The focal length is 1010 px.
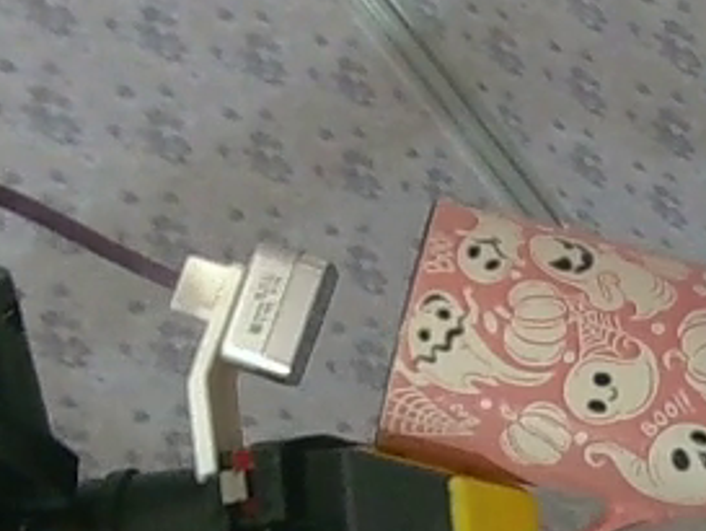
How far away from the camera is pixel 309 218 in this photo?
91.1 cm

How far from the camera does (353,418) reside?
0.90 m

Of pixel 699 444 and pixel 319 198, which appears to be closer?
pixel 699 444

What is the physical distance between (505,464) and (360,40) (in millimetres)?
710

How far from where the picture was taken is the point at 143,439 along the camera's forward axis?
817mm

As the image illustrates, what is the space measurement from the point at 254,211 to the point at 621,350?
2.056ft

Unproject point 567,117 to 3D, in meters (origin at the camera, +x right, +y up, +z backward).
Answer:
(0.194, 0.133, -0.908)

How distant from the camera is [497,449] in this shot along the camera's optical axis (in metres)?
0.30

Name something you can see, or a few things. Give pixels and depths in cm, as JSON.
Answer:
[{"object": "pink mug", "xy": [577, 392], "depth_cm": 29.0}]

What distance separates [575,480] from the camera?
299 mm

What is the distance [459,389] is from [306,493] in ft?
0.19

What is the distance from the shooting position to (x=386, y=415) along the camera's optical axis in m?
0.31

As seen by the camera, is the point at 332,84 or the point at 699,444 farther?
the point at 332,84

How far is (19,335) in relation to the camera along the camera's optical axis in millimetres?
320

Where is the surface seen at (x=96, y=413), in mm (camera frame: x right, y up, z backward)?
(-193, -114, -806)

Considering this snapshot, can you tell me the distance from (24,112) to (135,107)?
0.08 m

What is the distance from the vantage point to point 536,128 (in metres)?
0.94

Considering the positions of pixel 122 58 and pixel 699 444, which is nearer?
pixel 699 444
